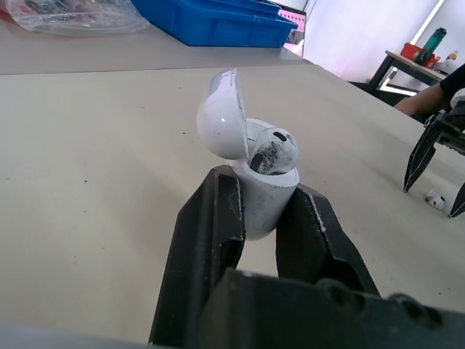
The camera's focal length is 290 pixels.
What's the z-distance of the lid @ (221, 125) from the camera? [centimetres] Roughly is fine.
8 centimetres

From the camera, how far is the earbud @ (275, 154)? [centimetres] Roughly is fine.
8 centimetres

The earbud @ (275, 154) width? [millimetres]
13 millimetres

